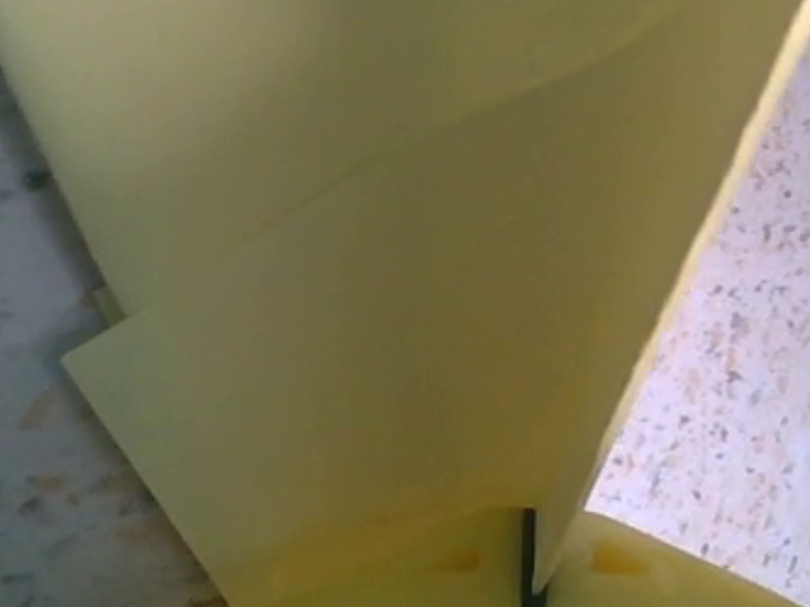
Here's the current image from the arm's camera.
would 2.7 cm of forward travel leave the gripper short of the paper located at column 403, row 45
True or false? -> False.
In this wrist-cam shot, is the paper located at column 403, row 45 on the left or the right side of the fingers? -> Left.
